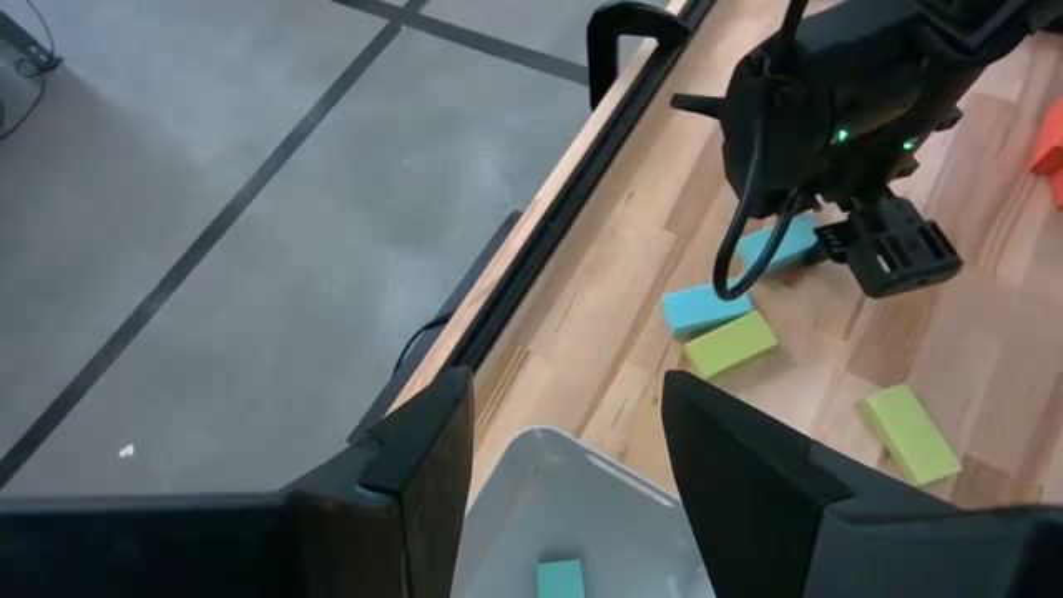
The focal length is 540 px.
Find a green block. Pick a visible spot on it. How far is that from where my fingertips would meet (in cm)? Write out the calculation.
Where the fingertips would meet: pixel (585, 397), depth ≈ 11.0 cm
Green block: pixel (724, 348), depth ≈ 39.0 cm
Forward = object depth - fingertip depth = 39.0 - 11.0 = 28.0 cm
Right of the fingertips ≈ 12.8 cm
Down from the fingertips ≈ 1.3 cm
Straight-line distance = √(forward² + right² + down²) = √(28.0² + 12.8² + 1.3²) = 30.8 cm
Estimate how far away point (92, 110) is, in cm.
202.7
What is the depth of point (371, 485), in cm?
6.2
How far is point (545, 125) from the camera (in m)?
1.63
